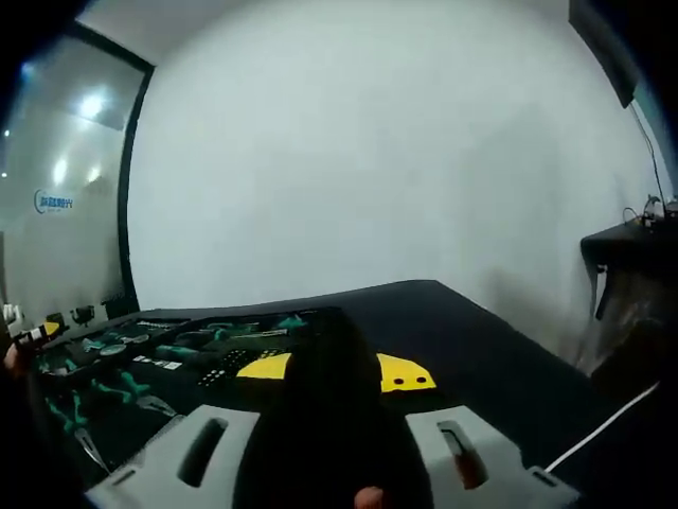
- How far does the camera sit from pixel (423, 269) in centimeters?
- 56.3 centimetres.
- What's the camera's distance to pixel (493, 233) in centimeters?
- 52.0 centimetres.
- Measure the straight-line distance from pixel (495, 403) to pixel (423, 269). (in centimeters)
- 49.0 centimetres.
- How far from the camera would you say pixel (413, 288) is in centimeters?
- 45.9 centimetres.
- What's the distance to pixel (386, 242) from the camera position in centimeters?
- 57.2 centimetres.
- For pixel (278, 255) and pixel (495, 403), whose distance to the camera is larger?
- Pixel (278, 255).
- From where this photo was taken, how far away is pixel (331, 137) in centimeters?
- 56.7 centimetres.
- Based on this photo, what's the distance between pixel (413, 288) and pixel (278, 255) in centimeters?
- 37.5 centimetres.
